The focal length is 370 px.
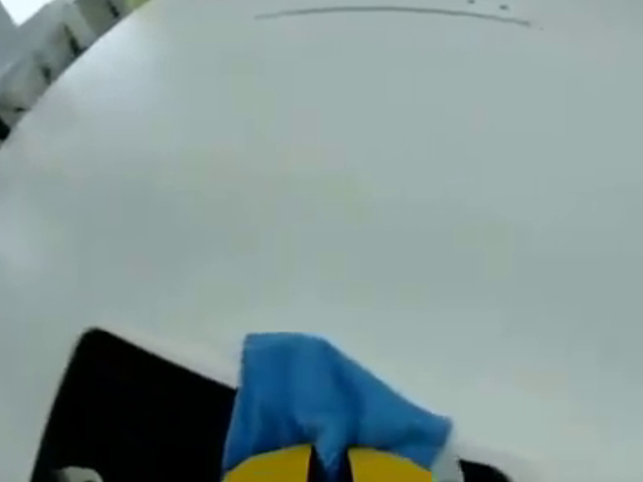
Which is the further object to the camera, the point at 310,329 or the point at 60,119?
the point at 60,119

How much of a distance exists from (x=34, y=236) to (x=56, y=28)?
4.86 meters

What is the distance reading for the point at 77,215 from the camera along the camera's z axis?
247 millimetres

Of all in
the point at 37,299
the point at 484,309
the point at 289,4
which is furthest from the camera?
the point at 289,4

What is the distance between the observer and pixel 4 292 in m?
0.23

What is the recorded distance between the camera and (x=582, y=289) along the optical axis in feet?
0.46

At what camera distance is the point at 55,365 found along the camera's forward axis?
17.6 centimetres

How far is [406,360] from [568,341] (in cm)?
7.4

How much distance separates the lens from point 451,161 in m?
0.19

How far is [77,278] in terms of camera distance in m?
0.21

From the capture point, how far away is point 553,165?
0.18 metres

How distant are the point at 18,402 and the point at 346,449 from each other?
0.23 metres

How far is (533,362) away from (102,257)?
0.25 metres

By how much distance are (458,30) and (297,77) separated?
0.15 m

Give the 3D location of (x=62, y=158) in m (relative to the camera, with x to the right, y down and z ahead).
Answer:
(-0.273, -0.097, 0.316)

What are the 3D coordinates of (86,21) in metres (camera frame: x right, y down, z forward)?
(-2.727, -2.738, 3.172)

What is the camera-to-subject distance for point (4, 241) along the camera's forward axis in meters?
0.27

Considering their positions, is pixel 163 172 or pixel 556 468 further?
pixel 163 172

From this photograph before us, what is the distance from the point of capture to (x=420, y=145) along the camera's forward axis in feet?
0.67

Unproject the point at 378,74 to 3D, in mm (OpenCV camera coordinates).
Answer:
(42, -125, 253)

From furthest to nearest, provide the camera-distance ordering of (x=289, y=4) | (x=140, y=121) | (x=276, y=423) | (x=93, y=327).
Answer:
1. (x=289, y=4)
2. (x=140, y=121)
3. (x=93, y=327)
4. (x=276, y=423)

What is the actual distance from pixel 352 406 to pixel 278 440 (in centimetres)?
2.7

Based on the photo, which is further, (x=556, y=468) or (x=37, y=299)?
(x=37, y=299)
